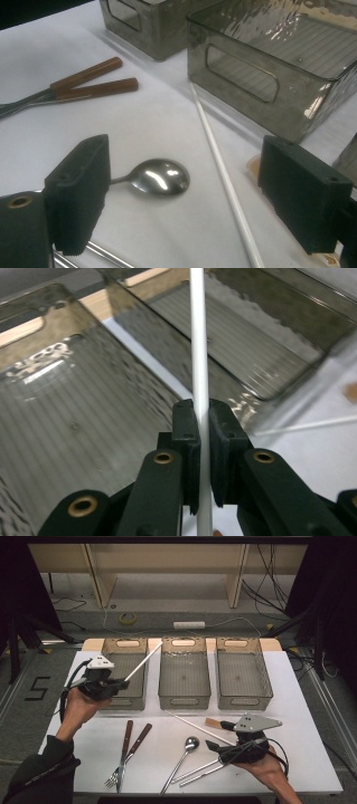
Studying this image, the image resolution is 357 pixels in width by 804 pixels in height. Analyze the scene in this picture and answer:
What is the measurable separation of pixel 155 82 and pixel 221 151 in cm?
12.6

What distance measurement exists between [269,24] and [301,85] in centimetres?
22.0

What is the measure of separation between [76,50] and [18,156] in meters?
0.20

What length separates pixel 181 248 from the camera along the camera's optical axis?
17.4 centimetres

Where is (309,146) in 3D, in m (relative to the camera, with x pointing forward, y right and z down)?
(0.232, 0.121, 0.012)

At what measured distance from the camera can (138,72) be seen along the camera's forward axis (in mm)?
316

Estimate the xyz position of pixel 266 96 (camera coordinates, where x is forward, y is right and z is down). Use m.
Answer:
(0.226, 0.080, -0.034)

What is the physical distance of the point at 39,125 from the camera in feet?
0.84

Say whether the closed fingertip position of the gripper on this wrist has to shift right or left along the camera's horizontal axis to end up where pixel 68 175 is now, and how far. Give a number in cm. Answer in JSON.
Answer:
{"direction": "left", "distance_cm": 3.3}

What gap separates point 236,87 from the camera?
244 millimetres

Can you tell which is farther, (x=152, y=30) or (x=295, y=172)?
(x=152, y=30)

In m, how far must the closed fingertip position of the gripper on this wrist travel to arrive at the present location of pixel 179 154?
0.12

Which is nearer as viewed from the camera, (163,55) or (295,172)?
(295,172)

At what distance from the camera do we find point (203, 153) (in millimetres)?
230

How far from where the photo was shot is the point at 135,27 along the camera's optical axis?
0.33 meters

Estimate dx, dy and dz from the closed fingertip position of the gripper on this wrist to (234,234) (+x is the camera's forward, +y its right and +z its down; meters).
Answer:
(0.068, 0.040, 0.066)

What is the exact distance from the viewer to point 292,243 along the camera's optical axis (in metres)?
0.18

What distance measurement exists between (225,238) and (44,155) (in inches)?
7.20

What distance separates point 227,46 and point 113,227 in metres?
0.18

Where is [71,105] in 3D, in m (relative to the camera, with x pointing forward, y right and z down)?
(0.277, -0.126, -0.033)

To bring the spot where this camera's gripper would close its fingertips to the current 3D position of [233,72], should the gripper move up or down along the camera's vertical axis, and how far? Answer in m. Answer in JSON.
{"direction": "up", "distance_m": 0.070}

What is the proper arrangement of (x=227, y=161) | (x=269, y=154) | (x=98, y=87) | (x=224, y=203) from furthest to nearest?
1. (x=98, y=87)
2. (x=227, y=161)
3. (x=224, y=203)
4. (x=269, y=154)

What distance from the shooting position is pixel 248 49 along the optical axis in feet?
0.68

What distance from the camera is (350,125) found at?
24.9 cm

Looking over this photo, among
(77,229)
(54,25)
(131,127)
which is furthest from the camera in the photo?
(54,25)

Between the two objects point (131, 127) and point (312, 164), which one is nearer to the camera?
point (312, 164)
